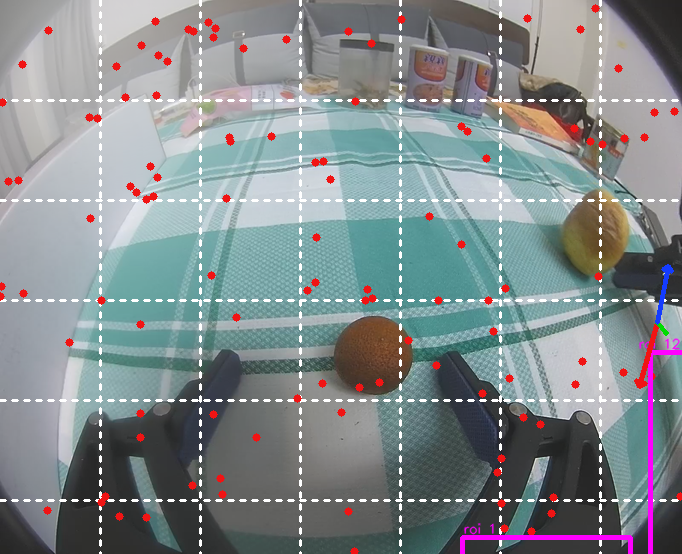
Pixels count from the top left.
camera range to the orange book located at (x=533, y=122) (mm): 351
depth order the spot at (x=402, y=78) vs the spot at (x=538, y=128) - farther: spot at (x=402, y=78)
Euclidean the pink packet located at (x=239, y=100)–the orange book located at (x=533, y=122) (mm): 553
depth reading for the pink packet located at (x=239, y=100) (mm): 305
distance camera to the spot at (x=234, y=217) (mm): 178
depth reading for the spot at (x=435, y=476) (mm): 81
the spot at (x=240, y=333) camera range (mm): 124
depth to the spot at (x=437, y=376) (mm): 109
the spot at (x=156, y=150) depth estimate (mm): 237
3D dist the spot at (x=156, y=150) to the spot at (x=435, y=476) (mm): 390
